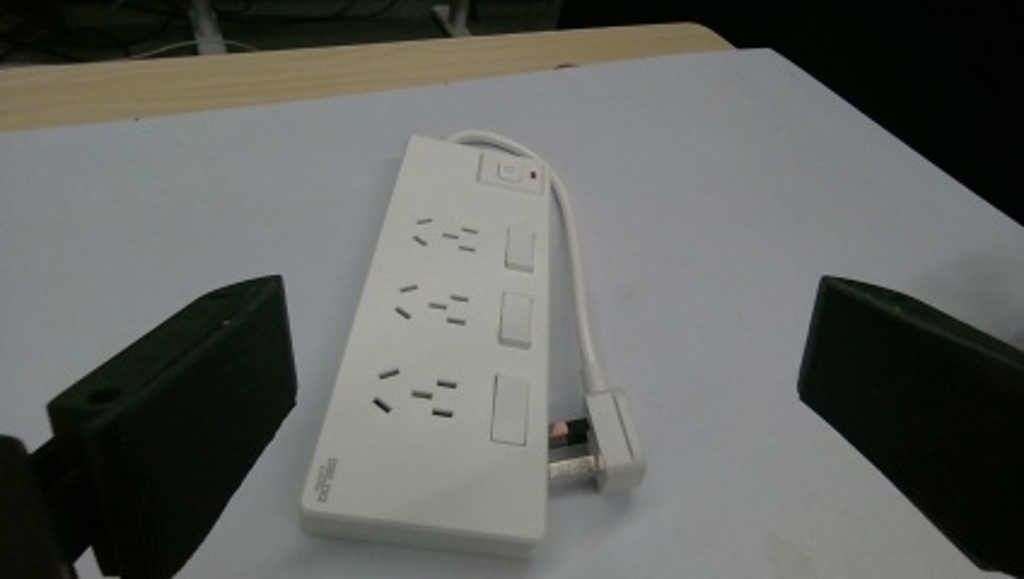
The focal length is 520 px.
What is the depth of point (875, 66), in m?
0.709
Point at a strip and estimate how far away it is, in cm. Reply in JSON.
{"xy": [452, 351], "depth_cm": 22.0}
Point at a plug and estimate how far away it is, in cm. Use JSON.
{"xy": [604, 440], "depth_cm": 19.9}
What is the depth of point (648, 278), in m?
0.301
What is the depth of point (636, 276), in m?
0.299
